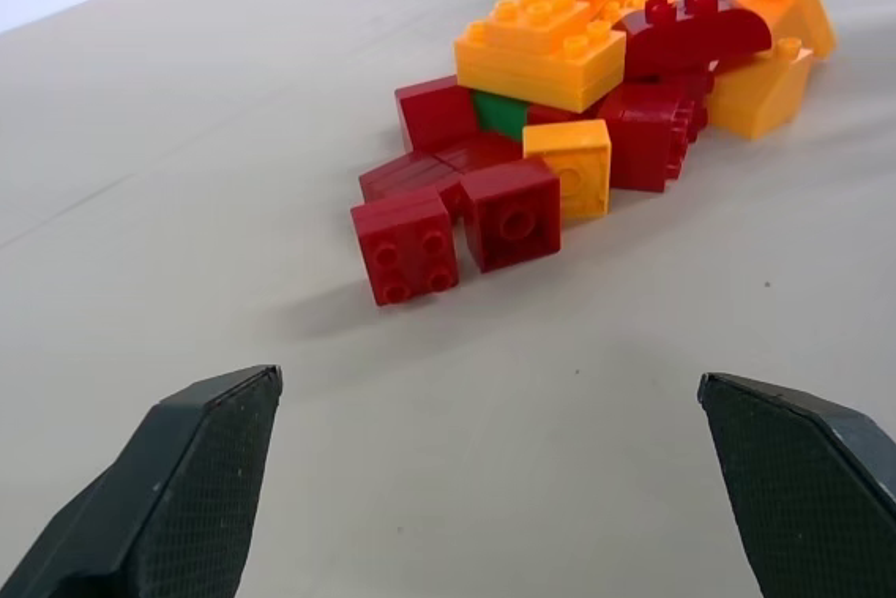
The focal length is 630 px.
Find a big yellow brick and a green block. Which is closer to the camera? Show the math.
Big yellow brick: at (541, 59), depth ≈ 22.0 cm
Green block: at (499, 114), depth ≈ 24.6 cm
Depths: 22.0 < 24.6
Closer: big yellow brick
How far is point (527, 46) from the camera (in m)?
0.221
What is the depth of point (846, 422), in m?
0.073
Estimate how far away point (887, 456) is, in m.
0.068
